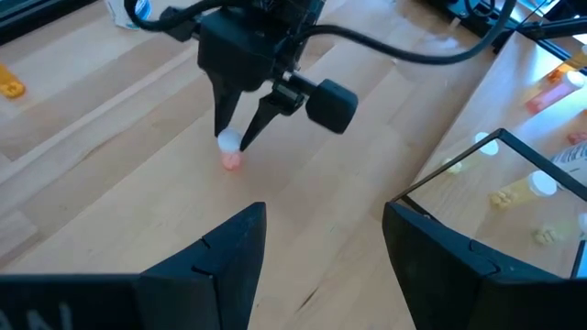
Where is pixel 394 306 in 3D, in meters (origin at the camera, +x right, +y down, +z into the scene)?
(0.109, 0.153, 0.325)

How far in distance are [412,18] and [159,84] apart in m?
0.445

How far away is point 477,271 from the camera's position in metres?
0.061

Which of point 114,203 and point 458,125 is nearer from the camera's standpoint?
point 114,203

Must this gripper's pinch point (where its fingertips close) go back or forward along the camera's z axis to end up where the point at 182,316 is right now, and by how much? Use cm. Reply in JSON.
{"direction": "back", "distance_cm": 6.1}

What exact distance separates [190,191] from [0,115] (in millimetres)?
227

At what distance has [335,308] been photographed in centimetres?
31.3

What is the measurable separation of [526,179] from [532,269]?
12.14 inches

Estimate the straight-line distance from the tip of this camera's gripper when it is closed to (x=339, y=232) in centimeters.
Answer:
24.9

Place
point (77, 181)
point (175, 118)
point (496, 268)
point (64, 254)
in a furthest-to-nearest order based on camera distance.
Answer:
point (175, 118)
point (77, 181)
point (64, 254)
point (496, 268)

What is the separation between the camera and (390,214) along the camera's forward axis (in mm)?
100

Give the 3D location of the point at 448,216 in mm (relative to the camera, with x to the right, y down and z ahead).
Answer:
(170, 55, 331)

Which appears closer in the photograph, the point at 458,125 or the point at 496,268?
the point at 496,268

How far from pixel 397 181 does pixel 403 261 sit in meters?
0.319

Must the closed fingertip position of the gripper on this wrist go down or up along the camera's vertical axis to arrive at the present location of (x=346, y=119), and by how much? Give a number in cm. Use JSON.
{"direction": "up", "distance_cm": 5.7}

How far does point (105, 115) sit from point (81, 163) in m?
0.065

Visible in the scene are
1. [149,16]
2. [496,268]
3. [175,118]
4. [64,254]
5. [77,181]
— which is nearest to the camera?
[496,268]

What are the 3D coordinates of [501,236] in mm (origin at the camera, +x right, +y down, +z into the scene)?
(233, 77, 333)

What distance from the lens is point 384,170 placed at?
1.296 ft

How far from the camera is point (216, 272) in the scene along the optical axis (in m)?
0.062

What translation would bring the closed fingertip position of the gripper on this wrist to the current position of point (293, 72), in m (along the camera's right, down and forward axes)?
(-0.013, -0.100, 0.143)

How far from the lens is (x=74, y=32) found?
1.285 ft

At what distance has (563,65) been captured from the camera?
453 millimetres

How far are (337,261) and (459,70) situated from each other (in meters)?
0.397

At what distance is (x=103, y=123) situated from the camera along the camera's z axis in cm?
34.8

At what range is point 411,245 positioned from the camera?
85 millimetres

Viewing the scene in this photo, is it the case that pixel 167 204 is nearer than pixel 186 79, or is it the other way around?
pixel 167 204
